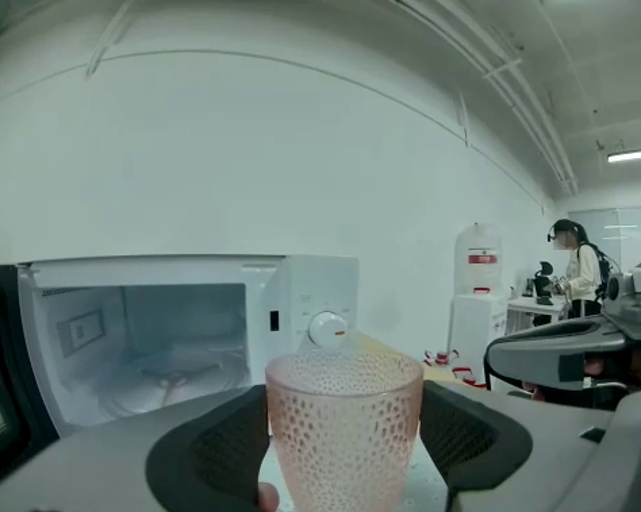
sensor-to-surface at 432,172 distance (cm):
124
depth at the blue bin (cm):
not in frame
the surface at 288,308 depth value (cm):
20
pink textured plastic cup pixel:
342,438
